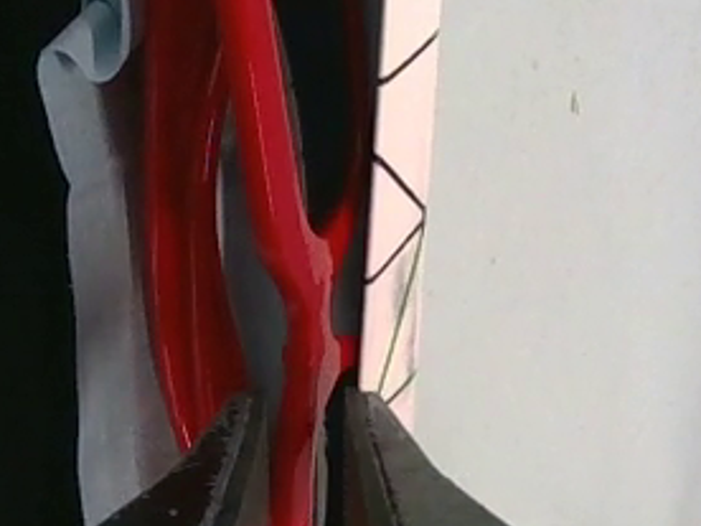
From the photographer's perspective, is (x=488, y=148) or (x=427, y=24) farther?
(x=488, y=148)

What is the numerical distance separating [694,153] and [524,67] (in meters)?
0.08

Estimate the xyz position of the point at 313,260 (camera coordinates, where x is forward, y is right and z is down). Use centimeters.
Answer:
(13.8, -0.5, 0.0)

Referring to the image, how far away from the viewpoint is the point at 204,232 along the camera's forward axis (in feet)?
0.46

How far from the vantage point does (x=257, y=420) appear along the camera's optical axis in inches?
5.17

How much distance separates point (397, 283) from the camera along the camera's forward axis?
162mm

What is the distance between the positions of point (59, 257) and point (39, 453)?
1.30 inches

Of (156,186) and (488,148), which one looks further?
(488,148)

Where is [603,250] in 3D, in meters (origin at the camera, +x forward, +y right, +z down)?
(0.256, 0.064, -0.003)

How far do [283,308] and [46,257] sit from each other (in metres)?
0.04

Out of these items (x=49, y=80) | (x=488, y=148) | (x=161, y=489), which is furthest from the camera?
(x=488, y=148)

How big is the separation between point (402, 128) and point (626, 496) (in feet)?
0.64

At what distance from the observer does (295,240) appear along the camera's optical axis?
0.440 ft

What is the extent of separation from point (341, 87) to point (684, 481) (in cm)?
23.6

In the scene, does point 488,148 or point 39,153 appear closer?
point 39,153

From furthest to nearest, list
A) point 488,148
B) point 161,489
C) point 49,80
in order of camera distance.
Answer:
point 488,148 → point 49,80 → point 161,489

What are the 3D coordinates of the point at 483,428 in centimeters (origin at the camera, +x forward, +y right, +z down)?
(24.4, 3.2, 4.0)

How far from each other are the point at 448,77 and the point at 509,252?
0.159ft

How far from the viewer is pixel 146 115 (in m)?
0.14

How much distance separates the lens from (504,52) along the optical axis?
20.9 centimetres

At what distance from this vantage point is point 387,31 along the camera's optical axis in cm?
14.2

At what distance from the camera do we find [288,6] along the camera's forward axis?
139 millimetres

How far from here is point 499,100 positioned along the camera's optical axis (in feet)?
0.70
